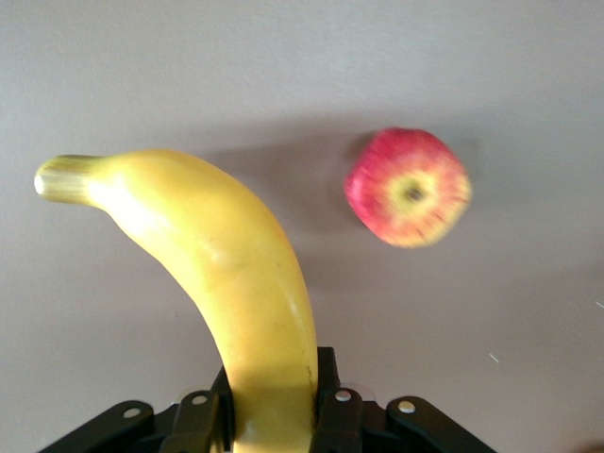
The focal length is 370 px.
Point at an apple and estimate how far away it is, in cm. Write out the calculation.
Pixel: (408, 188)
Edges: (370, 231), (444, 145)
Size in pixels = sqrt((444 - 370)**2 + (231 - 145)**2) = 113 px
Physical size ~ 6.0 cm
Depth = focal length * physical size / size in pixels = 370 * 6.0 / 113 = 19.6 cm
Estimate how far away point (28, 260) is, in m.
0.294
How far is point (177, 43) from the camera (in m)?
0.233
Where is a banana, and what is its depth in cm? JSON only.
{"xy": [202, 224], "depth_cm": 11.4}
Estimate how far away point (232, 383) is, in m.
0.127
